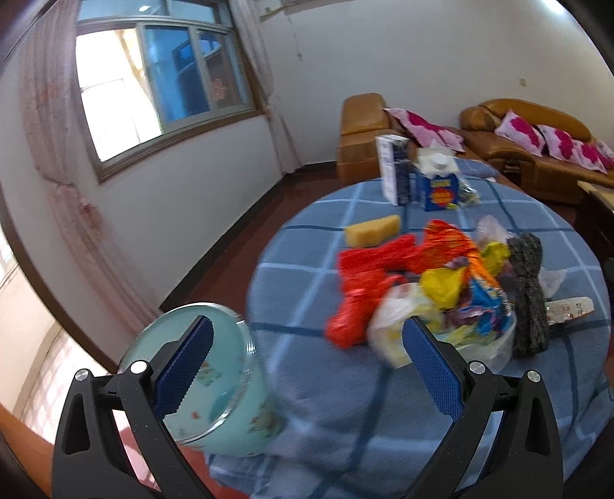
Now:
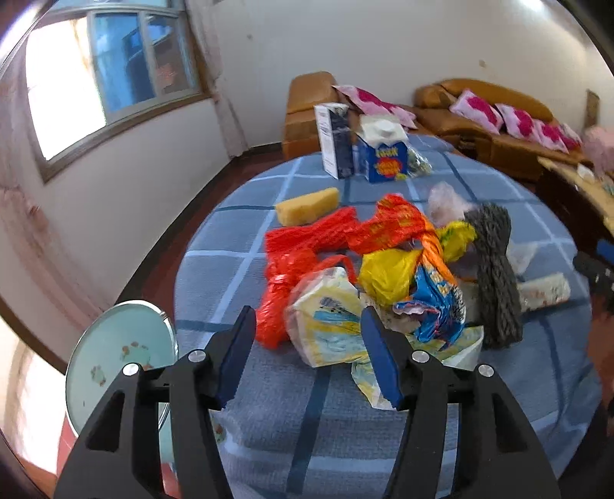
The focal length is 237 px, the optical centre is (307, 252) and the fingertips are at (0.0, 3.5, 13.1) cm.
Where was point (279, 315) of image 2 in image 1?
[356, 322]
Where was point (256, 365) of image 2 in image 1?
[331, 362]
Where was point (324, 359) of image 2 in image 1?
[406, 361]
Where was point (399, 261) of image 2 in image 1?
[451, 275]
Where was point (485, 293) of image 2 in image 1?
[521, 309]
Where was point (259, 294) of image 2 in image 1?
[333, 303]
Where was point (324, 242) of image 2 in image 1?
[388, 262]
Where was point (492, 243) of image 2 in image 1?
[528, 268]
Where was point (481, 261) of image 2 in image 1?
[518, 283]
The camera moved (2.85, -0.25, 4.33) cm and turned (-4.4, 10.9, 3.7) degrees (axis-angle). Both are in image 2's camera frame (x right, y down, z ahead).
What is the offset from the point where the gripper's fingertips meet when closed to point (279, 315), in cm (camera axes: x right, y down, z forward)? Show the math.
Same point in image 1: (356, 322)
Lens distortion: too large to triangulate
Depth by eye ≈ 17.2 cm
Right of the camera = (x - centre x) × depth / focal length = (279 - 307) × 17.2 / 237 = -2.0 cm
Down from the camera = (y - centre y) × depth / focal length = (315 - 252) × 17.2 / 237 = 4.6 cm
Offset = (right, down, depth) - fingertips = (-2.0, 4.6, 17.2) - (0.0, 3.5, 13.1) = (-2.0, 1.1, 4.1) cm
Would closing now pinch that exact spot? no
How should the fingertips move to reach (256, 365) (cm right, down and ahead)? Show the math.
Same point in image 1: (331, 362)
Lens distortion: too large to triangulate
Depth by eye ≈ 16.7 cm
Right of the camera ≈ -4.0 cm
Down from the camera ≈ 8.9 cm
Offset = (right, down, depth) - fingertips = (-4.0, 8.9, 16.7) - (0.0, 3.5, 13.1) = (-4.0, 5.4, 3.6) cm
Would closing now pinch that exact spot? no
